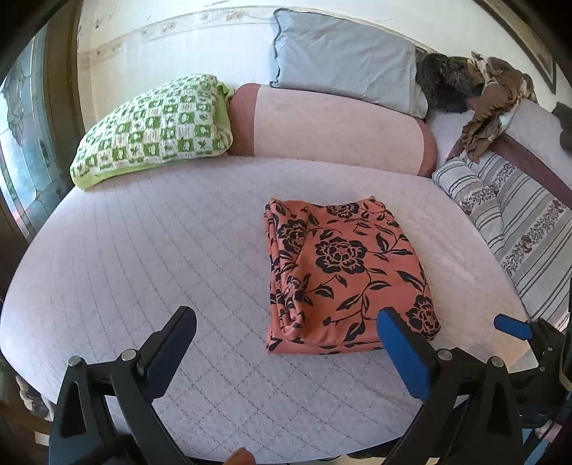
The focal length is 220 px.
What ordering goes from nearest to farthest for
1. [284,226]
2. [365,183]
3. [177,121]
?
[284,226]
[177,121]
[365,183]

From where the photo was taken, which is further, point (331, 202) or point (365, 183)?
point (365, 183)

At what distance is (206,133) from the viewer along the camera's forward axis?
20.38 inches

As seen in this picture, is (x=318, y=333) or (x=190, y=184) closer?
(x=318, y=333)

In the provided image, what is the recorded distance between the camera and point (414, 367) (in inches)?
2.56

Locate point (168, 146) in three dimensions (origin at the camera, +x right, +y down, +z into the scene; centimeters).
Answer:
(-31.6, -26.8, 49.4)

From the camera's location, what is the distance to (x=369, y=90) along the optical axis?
2.119 feet

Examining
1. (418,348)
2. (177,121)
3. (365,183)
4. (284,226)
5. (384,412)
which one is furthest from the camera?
(365,183)

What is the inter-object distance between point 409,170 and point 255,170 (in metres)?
0.590

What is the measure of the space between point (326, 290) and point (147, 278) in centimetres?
26.7

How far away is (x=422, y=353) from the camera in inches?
2.58

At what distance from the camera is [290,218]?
0.338m

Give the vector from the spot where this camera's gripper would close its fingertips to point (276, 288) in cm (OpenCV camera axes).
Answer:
(-1.0, 1.9, 13.7)

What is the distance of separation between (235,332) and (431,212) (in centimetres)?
59.2

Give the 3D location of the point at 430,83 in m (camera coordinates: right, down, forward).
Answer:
(0.663, -0.731, 0.618)

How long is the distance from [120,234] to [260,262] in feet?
0.970

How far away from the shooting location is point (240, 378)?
21.1 centimetres

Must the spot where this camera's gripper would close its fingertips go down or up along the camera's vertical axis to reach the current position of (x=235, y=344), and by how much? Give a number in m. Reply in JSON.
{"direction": "down", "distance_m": 0.086}

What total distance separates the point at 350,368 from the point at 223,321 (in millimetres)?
170

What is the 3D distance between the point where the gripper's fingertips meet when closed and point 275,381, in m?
0.147

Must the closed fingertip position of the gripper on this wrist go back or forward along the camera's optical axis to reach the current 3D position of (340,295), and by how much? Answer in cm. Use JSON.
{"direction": "forward", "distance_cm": 11.9}

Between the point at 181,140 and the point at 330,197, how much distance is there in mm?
426

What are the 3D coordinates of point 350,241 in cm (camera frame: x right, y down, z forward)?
(9.9, -0.4, 31.8)

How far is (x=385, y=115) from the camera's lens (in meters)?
0.664

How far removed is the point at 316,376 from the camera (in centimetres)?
22.0

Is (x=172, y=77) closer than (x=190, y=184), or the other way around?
(x=190, y=184)

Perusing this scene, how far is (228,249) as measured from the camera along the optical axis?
1.152 ft
